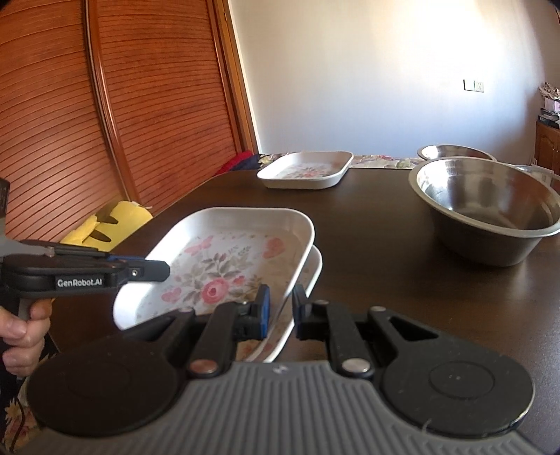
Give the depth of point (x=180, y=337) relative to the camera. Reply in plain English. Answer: 7.0 centimetres or so.
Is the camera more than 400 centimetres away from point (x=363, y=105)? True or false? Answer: false
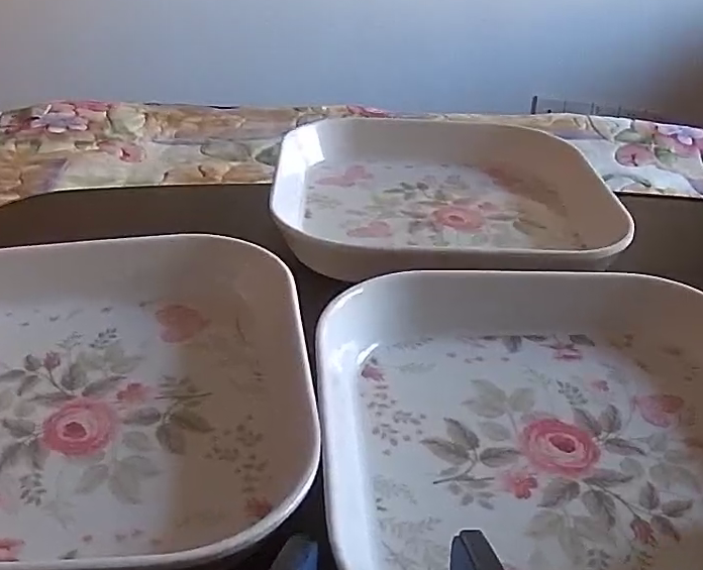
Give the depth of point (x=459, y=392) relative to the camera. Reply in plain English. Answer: 22.0 centimetres or so.
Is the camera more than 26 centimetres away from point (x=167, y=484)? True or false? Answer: false
